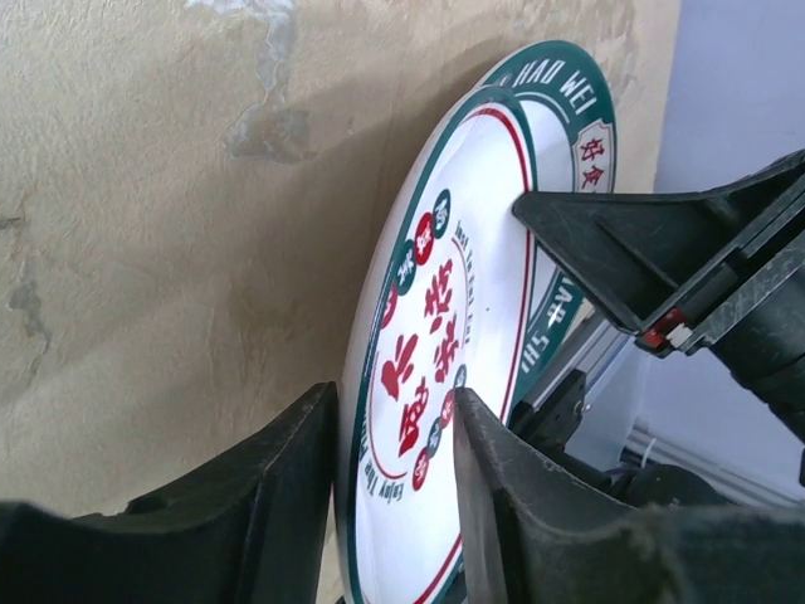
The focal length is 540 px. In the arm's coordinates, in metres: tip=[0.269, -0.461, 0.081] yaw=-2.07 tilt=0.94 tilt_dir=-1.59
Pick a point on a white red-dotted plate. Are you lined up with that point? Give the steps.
White red-dotted plate: at (468, 302)
Where the gripper would land if lowered vertically: (251, 319)
Error right in the image ≈ 0.097 m
Error up in the image ≈ -0.022 m, after correcting for the viewing angle (in raw pixels, the point is above the landing spot)
Image right, in the arm's axes = (cos(yaw), sin(yaw)) = (cos(-2.07), sin(-2.07)) = (-0.479, -0.878)
Image up, in the arm's axes = (-sin(yaw), cos(yaw)) = (0.878, -0.479)
Move = error right × image right + error up × image up = 0.097 × (-0.479, -0.878) + (-0.022) × (0.878, -0.479) = (-0.066, -0.075) m
New position = tip + move = (0.269, -0.461) + (-0.066, -0.075) = (0.203, -0.536) m
Distance to move = √((-0.066)² + (-0.075)²) = 0.100 m
Lined up (within 0.02 m)? 0.100 ≥ 0.02, so no
